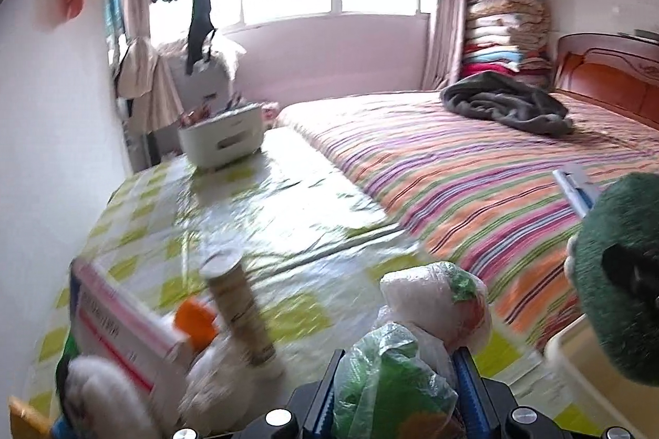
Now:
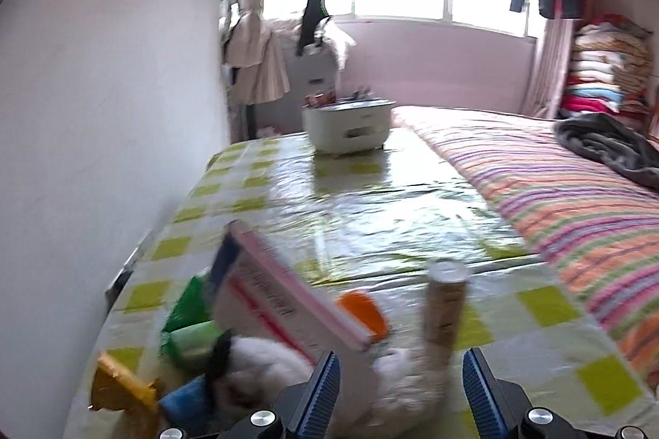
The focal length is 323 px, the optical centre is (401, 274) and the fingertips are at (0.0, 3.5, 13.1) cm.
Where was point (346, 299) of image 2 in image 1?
[179, 309]
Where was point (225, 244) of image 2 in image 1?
[72, 281]
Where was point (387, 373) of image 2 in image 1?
[193, 374]
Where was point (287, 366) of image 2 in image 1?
[100, 378]
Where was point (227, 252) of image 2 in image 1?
[74, 288]
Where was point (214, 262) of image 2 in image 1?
[70, 299]
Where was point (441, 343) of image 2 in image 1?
[240, 338]
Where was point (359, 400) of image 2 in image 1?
[172, 405]
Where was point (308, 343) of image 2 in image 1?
[130, 357]
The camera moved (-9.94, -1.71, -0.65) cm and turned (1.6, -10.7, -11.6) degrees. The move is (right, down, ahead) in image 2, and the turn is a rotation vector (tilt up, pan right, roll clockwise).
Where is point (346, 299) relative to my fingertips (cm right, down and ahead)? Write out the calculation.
In image 1: (179, 309)
Lens distortion: too large to triangulate
Estimated depth ≈ 25.9 cm
Right of the camera = (x - centre x) * depth / focal length = (346 - 401) * 25.9 / 323 = -4.4 cm
Down from the camera = (y - centre y) * depth / focal length = (299 - 274) * 25.9 / 323 = 2.0 cm
Offset = (right, down, depth) - fingertips = (-4.4, 2.0, 25.9) - (0.0, 3.5, 13.1) = (-4.4, -1.5, 12.8) cm
Would the fingertips close on that exact spot? no
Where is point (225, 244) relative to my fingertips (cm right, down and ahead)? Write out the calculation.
In image 1: (72, 281)
Lens distortion: too large to triangulate
Estimated depth ≈ 20.8 cm
Right of the camera ≈ -12.7 cm
Down from the camera ≈ -2.2 cm
Offset = (right, down, depth) - fingertips = (-12.7, -2.2, 20.8) - (0.0, 3.5, 13.1) = (-12.7, -5.7, 7.7) cm
Would the fingertips close on that exact spot? no
